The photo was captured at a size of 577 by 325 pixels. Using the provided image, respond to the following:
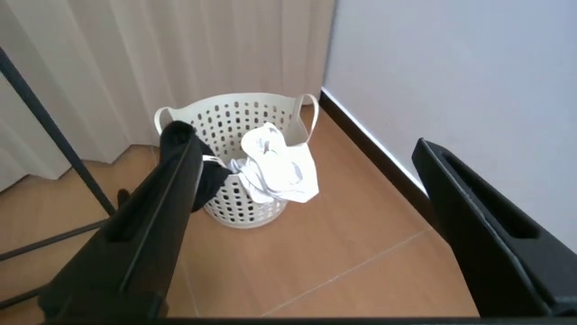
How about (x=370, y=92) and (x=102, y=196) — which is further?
(x=370, y=92)

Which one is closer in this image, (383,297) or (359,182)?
(383,297)

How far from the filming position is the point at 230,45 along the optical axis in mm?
1103

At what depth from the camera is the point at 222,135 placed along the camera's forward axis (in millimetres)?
1087

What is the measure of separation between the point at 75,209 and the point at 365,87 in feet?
3.911

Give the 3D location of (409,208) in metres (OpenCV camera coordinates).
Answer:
(0.471, 0.170, 1.116)

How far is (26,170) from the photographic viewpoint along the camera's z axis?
1082 mm

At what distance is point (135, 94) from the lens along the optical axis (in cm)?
104.5

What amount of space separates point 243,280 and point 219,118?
0.551 metres

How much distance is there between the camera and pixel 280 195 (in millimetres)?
711

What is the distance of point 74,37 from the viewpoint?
35.15 inches

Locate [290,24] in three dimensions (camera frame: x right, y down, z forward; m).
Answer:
(0.016, -0.547, 1.149)

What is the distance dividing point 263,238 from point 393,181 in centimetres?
57.2

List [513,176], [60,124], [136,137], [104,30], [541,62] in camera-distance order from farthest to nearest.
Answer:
[136,137], [60,124], [104,30], [513,176], [541,62]

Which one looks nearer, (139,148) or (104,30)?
(104,30)

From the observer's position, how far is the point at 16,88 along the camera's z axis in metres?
0.533

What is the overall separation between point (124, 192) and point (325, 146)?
83.7 centimetres

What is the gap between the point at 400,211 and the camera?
110.5cm

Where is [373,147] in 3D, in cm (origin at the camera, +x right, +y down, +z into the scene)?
(36.7, -6.8, 123.6)

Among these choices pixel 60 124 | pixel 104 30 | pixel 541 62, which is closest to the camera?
pixel 541 62

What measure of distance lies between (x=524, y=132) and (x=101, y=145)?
1352 mm

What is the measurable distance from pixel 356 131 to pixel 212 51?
685 mm

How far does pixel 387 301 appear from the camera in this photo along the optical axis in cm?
87.8
